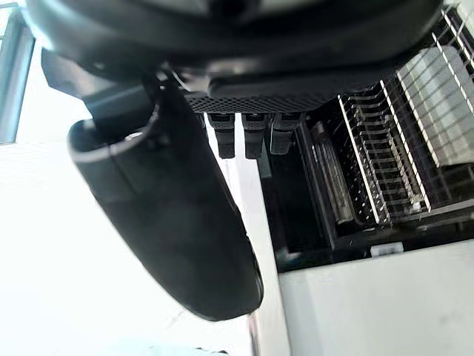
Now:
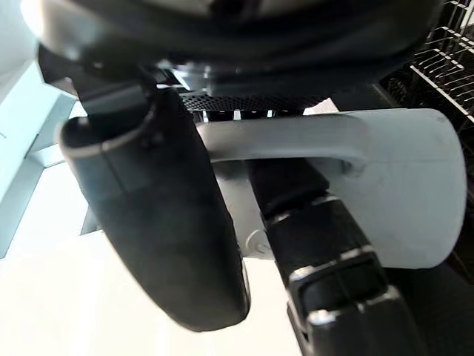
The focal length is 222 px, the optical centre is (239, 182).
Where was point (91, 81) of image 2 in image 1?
moved
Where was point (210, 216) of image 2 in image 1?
on the gripper
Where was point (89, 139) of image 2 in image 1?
on the gripper
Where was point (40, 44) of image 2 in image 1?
on the gripper
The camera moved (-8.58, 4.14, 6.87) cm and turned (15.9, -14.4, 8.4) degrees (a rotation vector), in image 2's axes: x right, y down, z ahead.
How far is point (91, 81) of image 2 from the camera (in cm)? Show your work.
Match in image 1: it moved, so can't triangulate
Depth by eye ≈ 4.8 cm
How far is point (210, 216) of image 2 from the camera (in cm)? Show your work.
Match in image 1: it moves with the camera, so can't triangulate
Depth by eye ≈ 6.2 cm
